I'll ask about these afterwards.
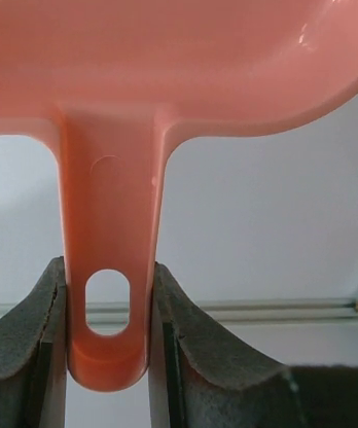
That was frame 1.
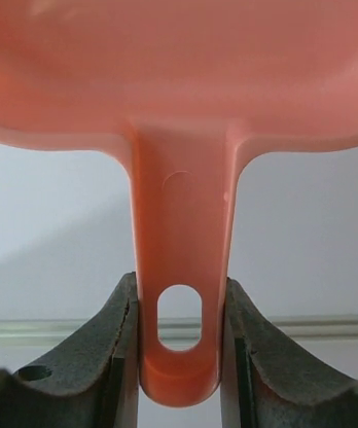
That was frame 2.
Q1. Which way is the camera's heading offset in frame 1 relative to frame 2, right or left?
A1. right

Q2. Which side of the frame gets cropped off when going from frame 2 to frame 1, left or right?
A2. left

